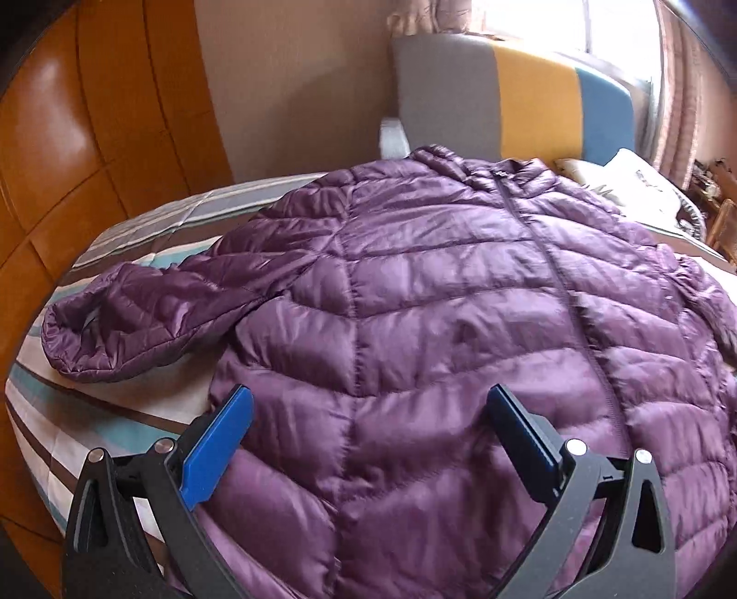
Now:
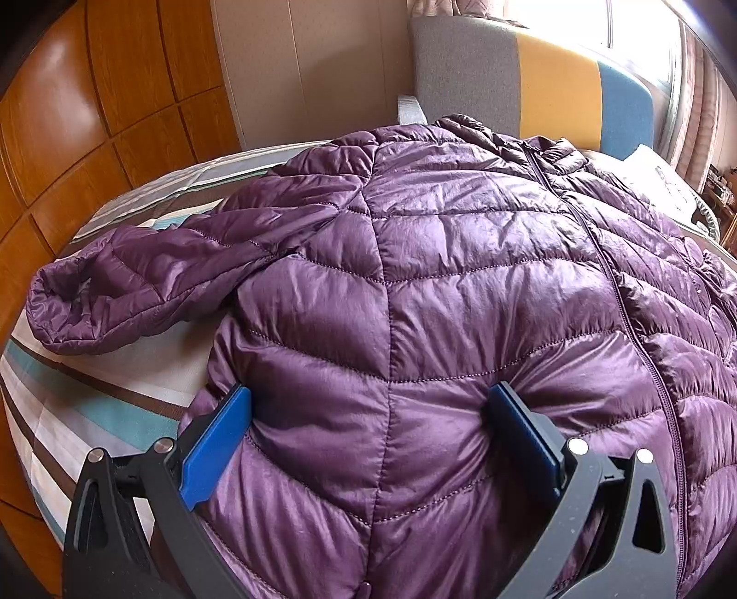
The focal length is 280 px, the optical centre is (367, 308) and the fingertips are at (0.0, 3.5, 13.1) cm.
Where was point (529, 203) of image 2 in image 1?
[489, 234]
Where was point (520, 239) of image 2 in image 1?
[476, 271]
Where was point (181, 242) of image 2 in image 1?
[184, 284]
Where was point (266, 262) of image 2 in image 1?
[258, 304]
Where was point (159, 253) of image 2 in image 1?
[166, 294]
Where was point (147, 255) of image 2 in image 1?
[155, 295]
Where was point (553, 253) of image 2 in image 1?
[506, 282]
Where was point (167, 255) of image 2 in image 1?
[173, 296]
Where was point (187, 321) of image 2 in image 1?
[194, 353]
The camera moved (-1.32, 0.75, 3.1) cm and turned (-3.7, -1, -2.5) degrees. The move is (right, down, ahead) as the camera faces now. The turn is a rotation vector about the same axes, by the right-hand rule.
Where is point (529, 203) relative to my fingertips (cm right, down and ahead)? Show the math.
Same point in image 1: (489, 234)
Lens distortion: too large to triangulate
Depth ≈ 17.6 cm
Right of the camera ≈ 12.3 cm
Down from the camera ≈ -8.0 cm
Offset = (right, down, depth) - fingertips = (12.3, -8.0, 17.6) - (0.0, 3.5, 13.1) = (12.3, -11.5, 4.5) cm
Would the fingertips close on that exact spot? no
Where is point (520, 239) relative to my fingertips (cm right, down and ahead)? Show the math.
Same point in image 1: (476, 271)
Lens distortion: too large to triangulate
Depth ≈ 14.8 cm
Right of the camera ≈ 9.3 cm
Down from the camera ≈ -4.2 cm
Offset = (right, down, depth) - fingertips = (9.3, -4.2, 14.8) - (0.0, 3.5, 13.1) = (9.3, -7.7, 1.7) cm
Would the fingertips close on that exact spot? no
